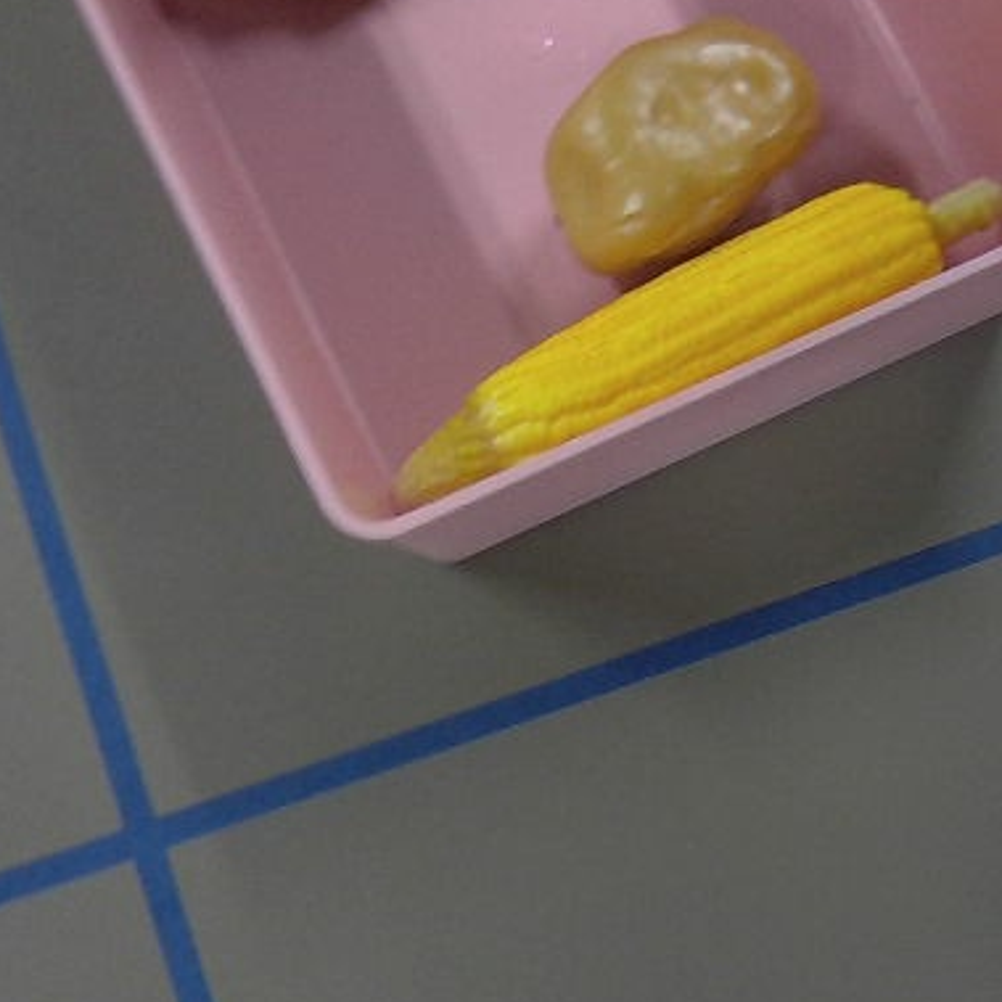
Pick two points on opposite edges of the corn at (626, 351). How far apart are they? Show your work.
Real size ~ 20.0 cm
Edge pixels: (415, 450), (990, 183)
Apparent size = sqrt((990 - 415)**2 + (450 - 183)**2) = 634 px
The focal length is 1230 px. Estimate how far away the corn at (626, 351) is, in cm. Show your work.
Depth = focal length * real size / apparent size = 1230 * 20.0 / 634 = 38.8 cm
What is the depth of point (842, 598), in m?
0.403
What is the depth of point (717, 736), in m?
0.394
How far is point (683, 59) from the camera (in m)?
0.381
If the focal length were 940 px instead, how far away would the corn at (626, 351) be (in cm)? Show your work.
Depth = focal length * real size / apparent size = 940 * 20.0 / 634 = 29.7 cm
